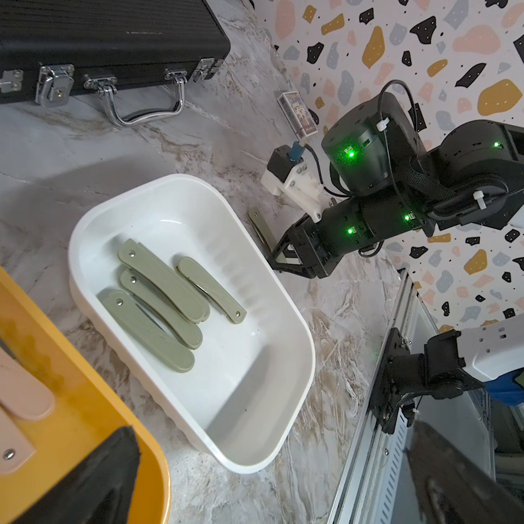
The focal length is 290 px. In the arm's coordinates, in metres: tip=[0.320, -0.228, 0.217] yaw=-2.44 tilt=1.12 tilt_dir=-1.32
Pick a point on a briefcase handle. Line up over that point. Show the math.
Briefcase handle: at (102, 84)
Where the gripper would land: (99, 436)
Offset right in the picture ≈ -0.077 m
Offset up in the picture ≈ 0.284 m
Picture right, in the arm's axes = (cos(yaw), sin(yaw)) = (cos(-2.44), sin(-2.44)) = (-0.764, -0.645)
Picture up, in the arm's axes = (-sin(yaw), cos(yaw)) = (0.645, -0.764)
Move = offset right * picture right + offset up * picture up = -0.077 * (-0.764, -0.645) + 0.284 * (0.645, -0.764) = (0.242, -0.167) m
Goal = tip + move = (0.320, -0.228) + (0.242, -0.167) = (0.562, -0.395) m
Distance to move = sqrt(0.242^2 + (-0.167)^2) = 0.294 m
Lined up before the move (within 0.02 m)? 0.294 >= 0.02, so no
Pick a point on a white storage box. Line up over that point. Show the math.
White storage box: at (233, 402)
Where the gripper would land: (99, 436)
Offset right in the picture ≈ 0.122 m
Offset up in the picture ≈ 0.029 m
Picture right, in the arm's axes = (cos(yaw), sin(yaw)) = (cos(-2.44), sin(-2.44)) = (-0.764, -0.645)
Picture up, in the arm's axes = (-sin(yaw), cos(yaw)) = (0.645, -0.764)
Move = offset right * picture right + offset up * picture up = 0.122 * (-0.764, -0.645) + 0.029 * (0.645, -0.764) = (-0.075, -0.101) m
Goal = tip + move = (0.320, -0.228) + (-0.075, -0.101) = (0.245, -0.329) m
Distance to move = sqrt((-0.075)^2 + (-0.101)^2) = 0.126 m
Lined up before the move (within 0.02 m)? 0.126 >= 0.02, so no
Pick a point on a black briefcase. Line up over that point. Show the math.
Black briefcase: at (41, 51)
Where the gripper would land: (99, 436)
Offset right in the picture ≈ -0.117 m
Offset up in the picture ≈ 0.246 m
Picture right, in the arm's axes = (cos(yaw), sin(yaw)) = (cos(-2.44), sin(-2.44)) = (-0.764, -0.645)
Picture up, in the arm's axes = (-sin(yaw), cos(yaw)) = (0.645, -0.764)
Move = offset right * picture right + offset up * picture up = -0.117 * (-0.764, -0.645) + 0.246 * (0.645, -0.764) = (0.248, -0.112) m
Goal = tip + move = (0.320, -0.228) + (0.248, -0.112) = (0.568, -0.340) m
Distance to move = sqrt(0.248^2 + (-0.112)^2) = 0.272 m
Lined up before the move (within 0.02 m)? 0.272 >= 0.02, so no
